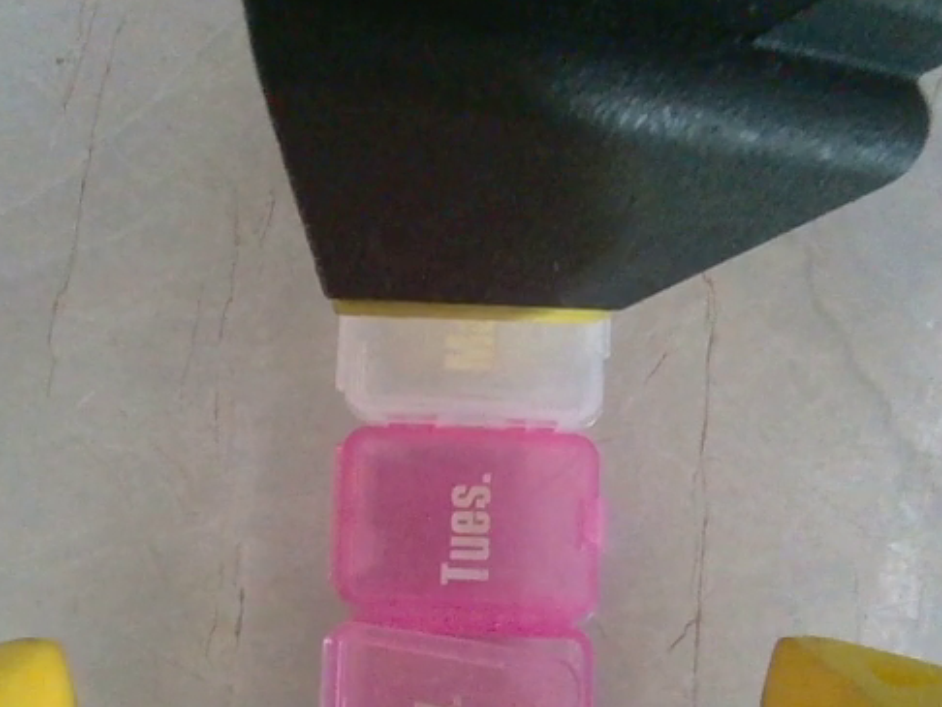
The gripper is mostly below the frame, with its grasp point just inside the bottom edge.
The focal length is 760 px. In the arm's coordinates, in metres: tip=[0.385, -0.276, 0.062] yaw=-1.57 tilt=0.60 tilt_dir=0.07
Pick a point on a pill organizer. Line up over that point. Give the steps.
Pill organizer: pixel (468, 529)
Where the gripper would land: (424, 647)
Error right in the image ≈ 0.007 m
Error up in the image ≈ 0.017 m
Image right, in the arm's axes = (cos(yaw), sin(yaw)) = (cos(-1.57), sin(-1.57)) = (0.001, -1.000)
Image up, in the arm's axes = (-sin(yaw), cos(yaw)) = (1.000, 0.001)
Move = error right × image right + error up × image up = 0.007 × (0.001, -1.000) + 0.017 × (1.000, 0.001) = (0.017, -0.007) m
Target = tip + move = (0.385, -0.276) + (0.017, -0.007) = (0.402, -0.283) m
Length of the move = √(0.017² + (-0.007)²) = 0.018 m
Lined up before the move (within 0.02 m)? 0.018 < 0.02, so yes
